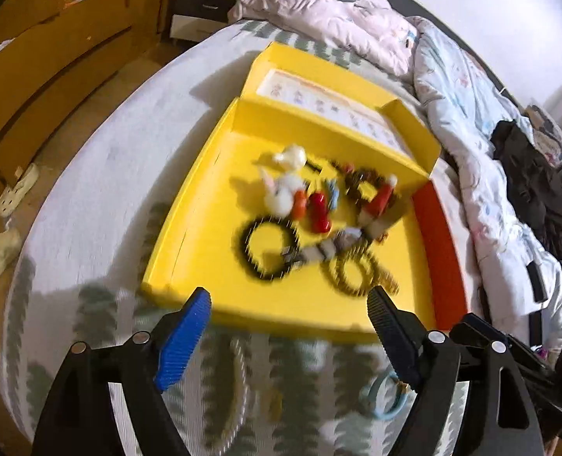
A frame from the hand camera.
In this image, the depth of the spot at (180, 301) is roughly 0.151 m.
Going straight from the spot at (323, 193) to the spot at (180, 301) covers 0.195 m.
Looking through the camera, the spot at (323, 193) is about 0.276 m away.
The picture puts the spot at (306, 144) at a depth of 0.327 m.
